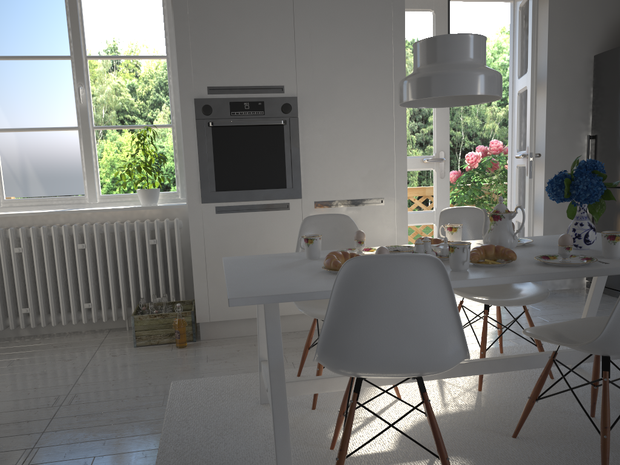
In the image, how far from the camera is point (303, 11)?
3.16 metres

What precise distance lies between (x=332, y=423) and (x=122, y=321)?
211cm

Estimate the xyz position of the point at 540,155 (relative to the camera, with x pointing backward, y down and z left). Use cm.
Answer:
(-391, -71, -168)

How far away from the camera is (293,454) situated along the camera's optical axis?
1.94 meters

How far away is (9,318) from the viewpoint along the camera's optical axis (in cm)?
345

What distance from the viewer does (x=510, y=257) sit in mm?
1863

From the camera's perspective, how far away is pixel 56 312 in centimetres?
354

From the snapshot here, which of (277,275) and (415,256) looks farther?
(277,275)

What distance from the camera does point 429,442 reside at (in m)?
1.98

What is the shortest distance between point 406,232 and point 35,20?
2809mm

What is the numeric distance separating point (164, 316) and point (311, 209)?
1112 mm

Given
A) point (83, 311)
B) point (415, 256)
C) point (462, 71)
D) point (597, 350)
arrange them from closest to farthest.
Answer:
point (415, 256)
point (597, 350)
point (462, 71)
point (83, 311)

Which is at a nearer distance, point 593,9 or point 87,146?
point 87,146

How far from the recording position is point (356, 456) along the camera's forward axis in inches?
75.3

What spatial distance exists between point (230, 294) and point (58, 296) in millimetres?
2476

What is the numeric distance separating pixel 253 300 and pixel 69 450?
1.09 meters

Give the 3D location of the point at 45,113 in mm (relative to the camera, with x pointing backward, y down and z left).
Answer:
(-3629, -947, 1792)

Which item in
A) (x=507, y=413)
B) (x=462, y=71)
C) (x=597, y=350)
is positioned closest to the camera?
(x=597, y=350)

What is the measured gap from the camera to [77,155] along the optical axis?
370cm

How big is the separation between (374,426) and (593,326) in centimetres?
90

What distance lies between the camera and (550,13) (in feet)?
13.0

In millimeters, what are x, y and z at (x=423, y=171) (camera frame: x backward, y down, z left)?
(-13267, -2024, -2807)

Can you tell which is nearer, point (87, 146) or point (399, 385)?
point (399, 385)
